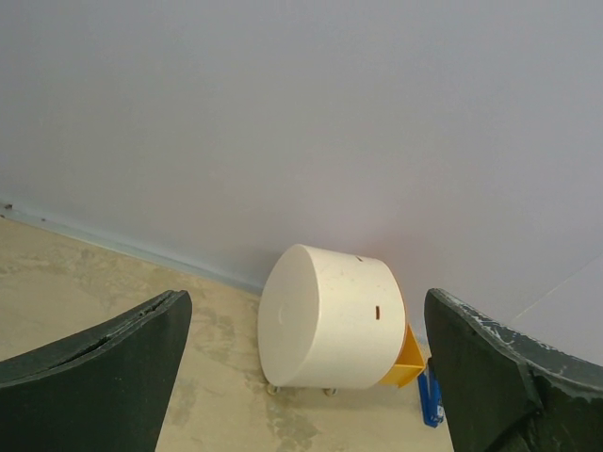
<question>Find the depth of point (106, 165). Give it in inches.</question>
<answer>Its depth is about 27.7 inches.</answer>
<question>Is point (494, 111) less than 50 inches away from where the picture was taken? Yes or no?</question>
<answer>Yes.</answer>
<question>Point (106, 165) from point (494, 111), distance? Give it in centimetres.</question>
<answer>I get 65.0 centimetres.</answer>
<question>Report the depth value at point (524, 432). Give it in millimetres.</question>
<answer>That's 72 millimetres.</answer>
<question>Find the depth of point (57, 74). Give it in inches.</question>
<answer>About 23.8 inches.</answer>
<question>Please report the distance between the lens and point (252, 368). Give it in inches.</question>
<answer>I'd say 29.3 inches.</answer>
